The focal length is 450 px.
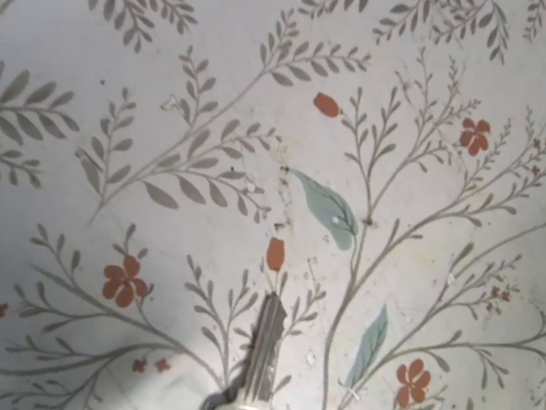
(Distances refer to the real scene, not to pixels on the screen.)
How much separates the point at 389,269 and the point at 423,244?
17 mm

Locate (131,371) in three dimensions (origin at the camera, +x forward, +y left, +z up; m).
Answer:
(0.124, 0.041, -0.045)

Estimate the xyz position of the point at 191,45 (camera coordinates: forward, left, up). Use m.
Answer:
(0.140, 0.025, 0.045)

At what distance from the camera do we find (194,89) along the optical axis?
0.139 metres

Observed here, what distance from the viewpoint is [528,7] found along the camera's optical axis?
19.5 cm

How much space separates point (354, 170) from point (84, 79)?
0.090 meters

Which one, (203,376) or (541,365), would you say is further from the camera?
(541,365)

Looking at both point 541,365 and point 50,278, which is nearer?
point 50,278

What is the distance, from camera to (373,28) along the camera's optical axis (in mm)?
166

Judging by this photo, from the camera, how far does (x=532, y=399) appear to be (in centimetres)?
18.1

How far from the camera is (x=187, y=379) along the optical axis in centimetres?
13.0

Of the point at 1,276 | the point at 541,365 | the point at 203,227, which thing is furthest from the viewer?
the point at 541,365

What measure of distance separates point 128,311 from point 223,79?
0.072 metres

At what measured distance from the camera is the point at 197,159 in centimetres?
13.7

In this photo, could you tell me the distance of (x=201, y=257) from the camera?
0.135 m

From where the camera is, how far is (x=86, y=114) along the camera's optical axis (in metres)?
0.126

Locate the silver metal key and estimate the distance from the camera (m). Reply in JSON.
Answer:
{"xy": [257, 379], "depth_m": 0.136}

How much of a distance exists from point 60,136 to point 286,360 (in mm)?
93
